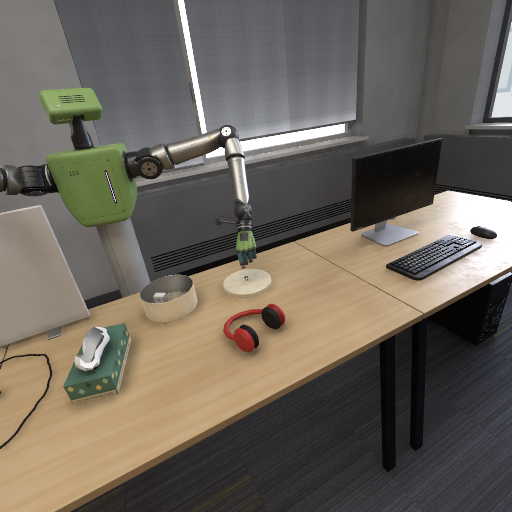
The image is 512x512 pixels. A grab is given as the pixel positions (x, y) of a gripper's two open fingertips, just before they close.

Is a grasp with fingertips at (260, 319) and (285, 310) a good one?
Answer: Yes

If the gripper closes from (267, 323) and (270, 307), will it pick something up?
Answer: Yes

